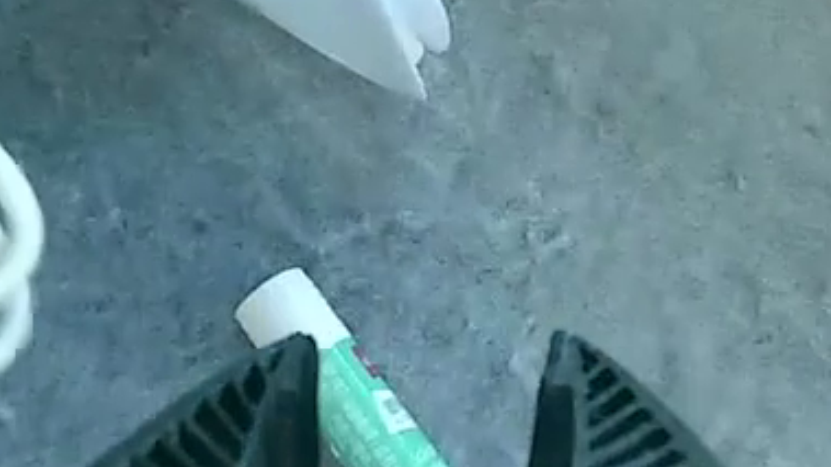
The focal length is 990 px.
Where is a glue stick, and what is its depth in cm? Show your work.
Position in the image: (371, 465)
Opposite edges: (336, 457), (404, 405)
Size in the image = sqrt((404 - 336)^2 + (457 - 405)^2) = 86 px
True size: about 1.9 cm
Depth = focal length * true size / size in the image = 990 * 1.9 / 86 = 21.9 cm
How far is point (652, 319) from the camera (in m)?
0.27
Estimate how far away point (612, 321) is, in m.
0.27
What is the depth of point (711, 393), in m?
0.26
